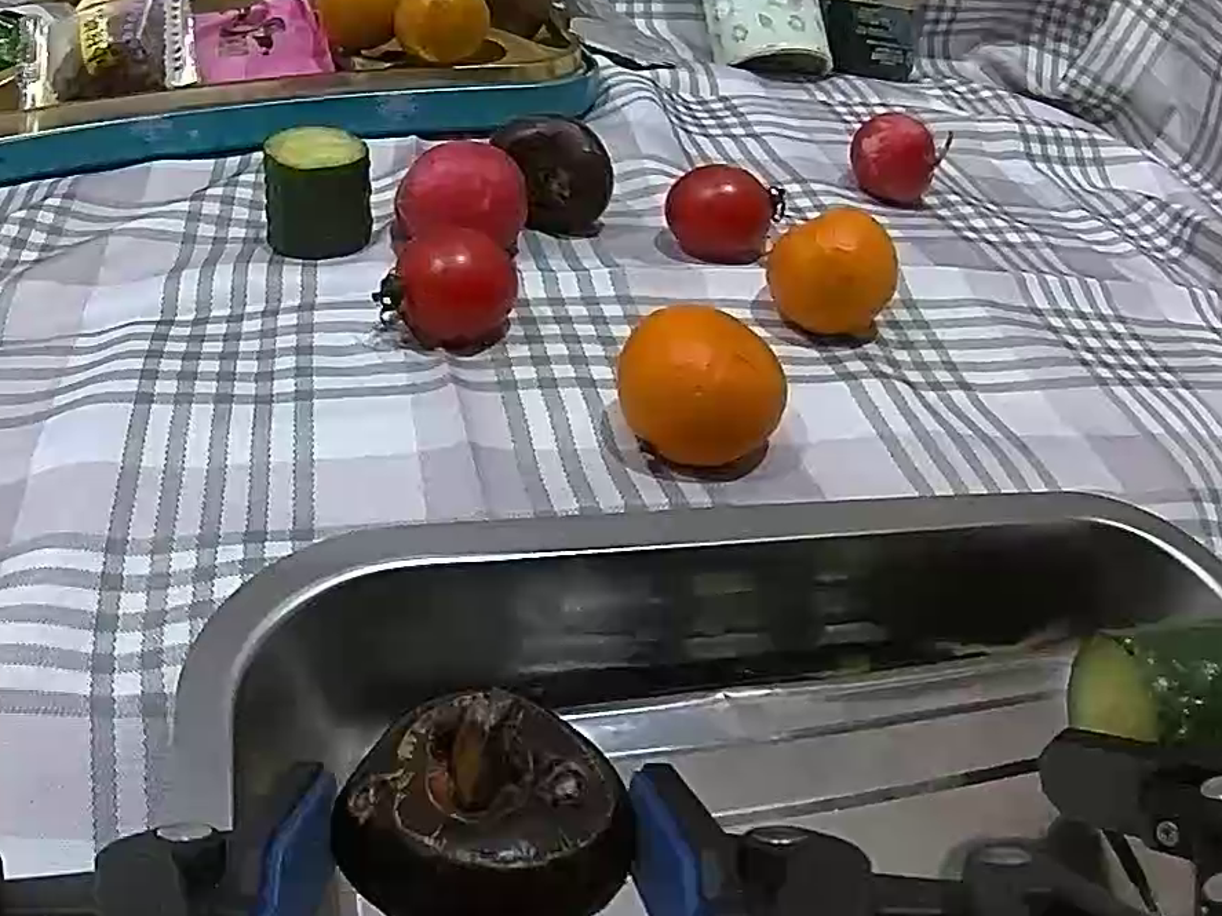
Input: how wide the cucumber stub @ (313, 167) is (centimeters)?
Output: 3.3 centimeters
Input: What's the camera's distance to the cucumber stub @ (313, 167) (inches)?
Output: 11.8 inches
